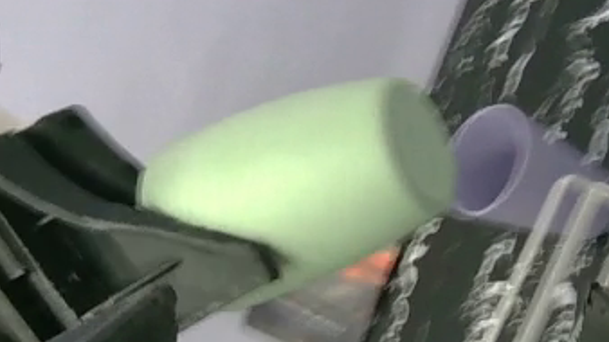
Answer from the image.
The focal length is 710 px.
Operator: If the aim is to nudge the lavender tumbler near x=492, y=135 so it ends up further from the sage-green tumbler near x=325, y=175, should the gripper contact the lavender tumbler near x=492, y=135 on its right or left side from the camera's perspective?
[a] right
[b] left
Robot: [b]
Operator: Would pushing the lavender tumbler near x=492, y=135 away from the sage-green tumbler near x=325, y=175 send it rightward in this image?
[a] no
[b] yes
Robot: [b]
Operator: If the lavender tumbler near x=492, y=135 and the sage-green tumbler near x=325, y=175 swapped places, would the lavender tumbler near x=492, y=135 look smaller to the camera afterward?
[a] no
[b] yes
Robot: [a]
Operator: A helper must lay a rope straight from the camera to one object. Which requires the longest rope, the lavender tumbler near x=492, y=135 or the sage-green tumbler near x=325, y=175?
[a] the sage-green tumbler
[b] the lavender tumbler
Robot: [b]
